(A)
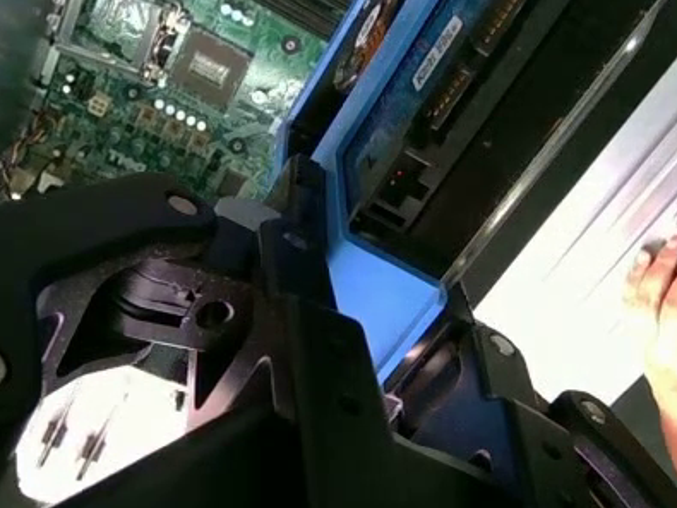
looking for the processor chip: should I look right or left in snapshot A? Left.
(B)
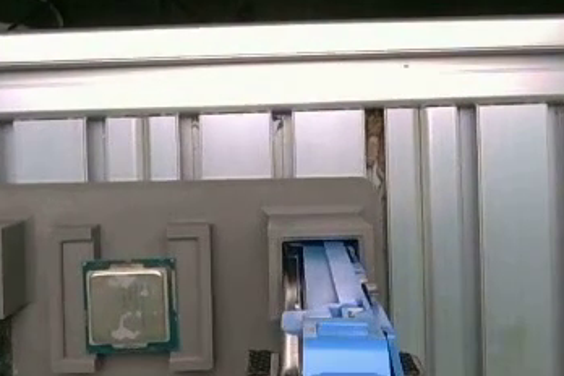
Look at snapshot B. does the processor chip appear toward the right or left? Left.
